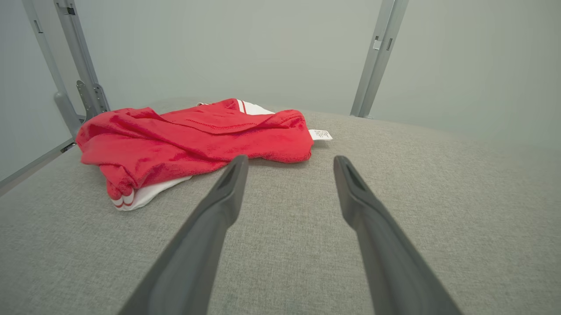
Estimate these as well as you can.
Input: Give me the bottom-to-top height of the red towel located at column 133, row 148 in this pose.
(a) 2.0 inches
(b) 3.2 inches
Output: (a) 2.0 inches
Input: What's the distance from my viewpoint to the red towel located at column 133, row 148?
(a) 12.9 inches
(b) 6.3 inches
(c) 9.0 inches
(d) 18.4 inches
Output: (c) 9.0 inches
